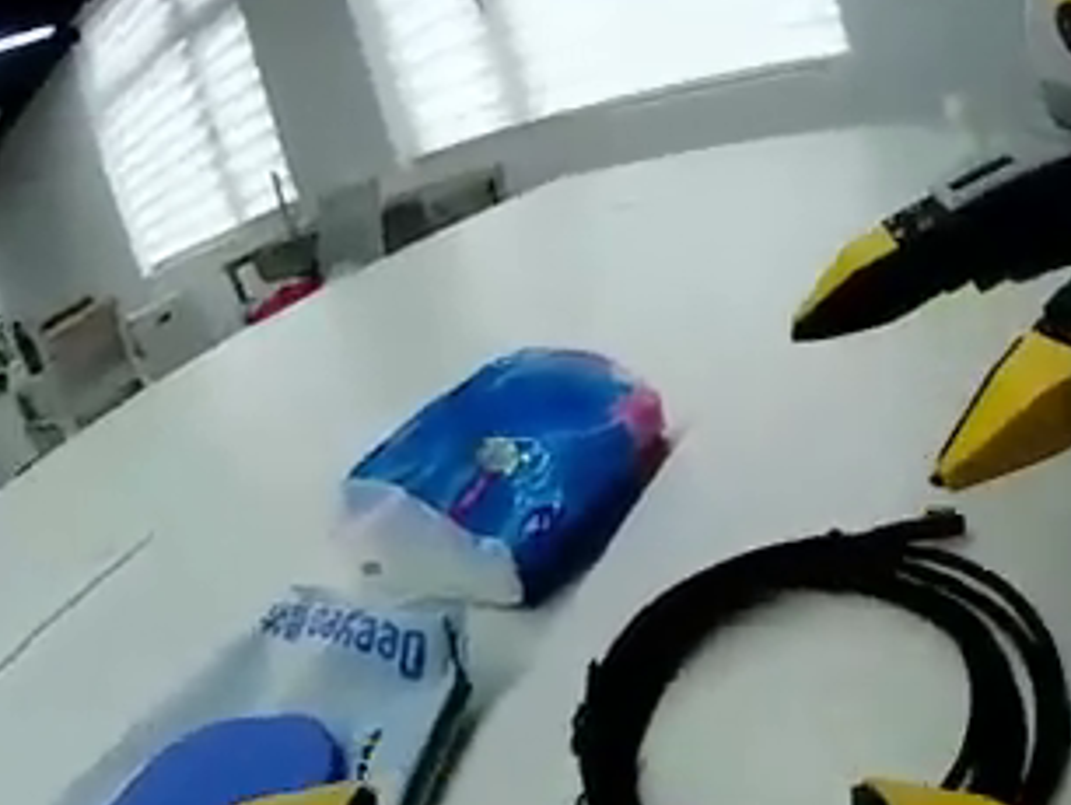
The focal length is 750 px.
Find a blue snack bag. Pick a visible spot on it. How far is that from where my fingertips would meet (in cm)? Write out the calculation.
Where the fingertips would meet: pixel (620, 734), depth ~ 12.4 cm
Blue snack bag: pixel (502, 488), depth ~ 28.6 cm
Forward = object depth - fingertip depth = 28.6 - 12.4 = 16.2 cm
Right of the fingertips ~ -4.9 cm
Down from the fingertips ~ -3.5 cm
Straight-line distance = sqrt(forward**2 + right**2 + down**2) = sqrt(16.2**2 + (-4.9)**2 + (-3.5)**2) = 17.3 cm
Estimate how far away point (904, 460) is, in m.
0.292
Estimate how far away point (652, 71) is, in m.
2.125
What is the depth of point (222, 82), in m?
2.858
